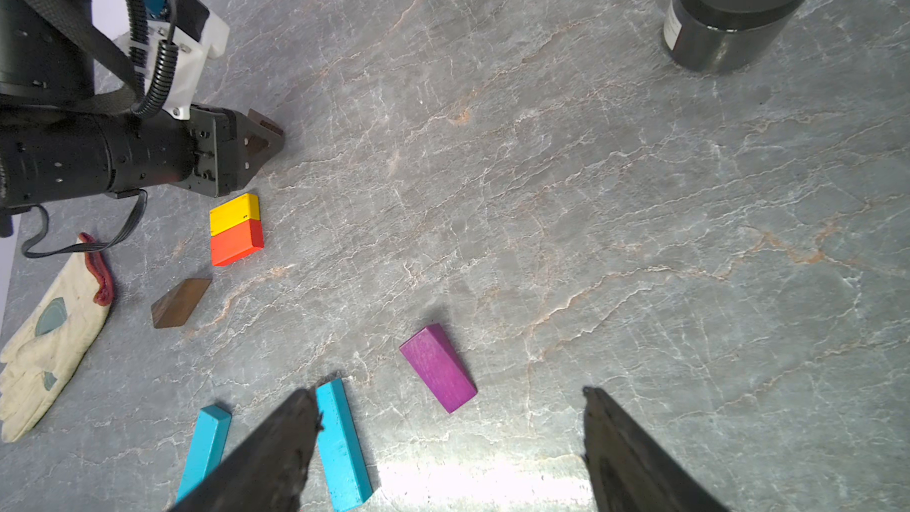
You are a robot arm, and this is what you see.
Give the straight-line distance between the red block at (x=237, y=242) and the tool tip. Answer in centimeters. Digits only.
34.5
Along the direction of approach, how far does the yellow block at (x=240, y=210) lie ahead of the tips (centimeters)? Digits only.
26.9
Is the yellow block at (x=240, y=210) sitting left or right of the fingertips?
left
